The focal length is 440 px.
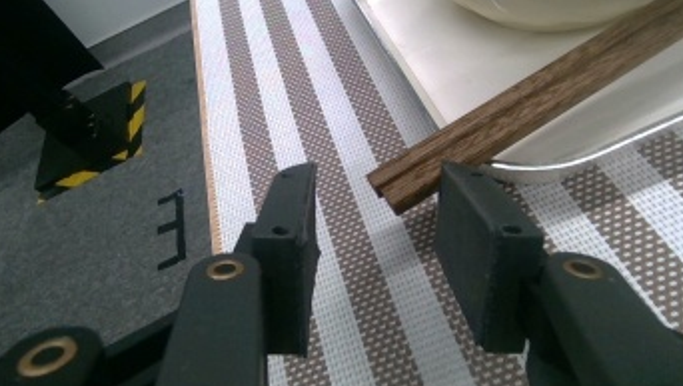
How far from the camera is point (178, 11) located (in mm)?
1372

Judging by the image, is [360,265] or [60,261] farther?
[60,261]

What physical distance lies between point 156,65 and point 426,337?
1.460 meters

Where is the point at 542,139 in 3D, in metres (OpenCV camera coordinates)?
(0.060, -0.016, 0.130)

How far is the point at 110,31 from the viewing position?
1.329 metres

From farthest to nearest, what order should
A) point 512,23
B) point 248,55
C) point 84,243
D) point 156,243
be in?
point 84,243
point 156,243
point 248,55
point 512,23

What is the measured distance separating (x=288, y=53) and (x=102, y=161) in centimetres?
114.6

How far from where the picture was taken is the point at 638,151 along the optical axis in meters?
0.122

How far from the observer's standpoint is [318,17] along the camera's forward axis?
7.97 inches

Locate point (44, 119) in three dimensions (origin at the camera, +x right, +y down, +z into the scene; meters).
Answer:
(-0.790, -0.197, 1.126)

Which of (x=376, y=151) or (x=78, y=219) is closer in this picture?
(x=376, y=151)

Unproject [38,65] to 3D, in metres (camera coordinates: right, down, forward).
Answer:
(-0.818, -0.345, 1.135)

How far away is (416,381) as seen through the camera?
109 mm

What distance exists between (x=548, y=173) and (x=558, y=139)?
2.1cm

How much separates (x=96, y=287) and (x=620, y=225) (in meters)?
1.063

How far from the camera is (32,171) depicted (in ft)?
4.142

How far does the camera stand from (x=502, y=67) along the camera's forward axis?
0.148m

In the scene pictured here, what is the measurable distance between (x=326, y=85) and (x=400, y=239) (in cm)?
7.7

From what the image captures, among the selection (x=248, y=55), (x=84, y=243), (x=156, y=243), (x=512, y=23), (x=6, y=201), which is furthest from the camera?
(x=6, y=201)

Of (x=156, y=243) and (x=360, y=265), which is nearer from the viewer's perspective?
(x=360, y=265)

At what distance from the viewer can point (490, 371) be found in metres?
0.105

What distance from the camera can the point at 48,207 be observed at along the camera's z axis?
3.777 feet

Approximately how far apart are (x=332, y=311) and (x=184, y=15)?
1494 mm
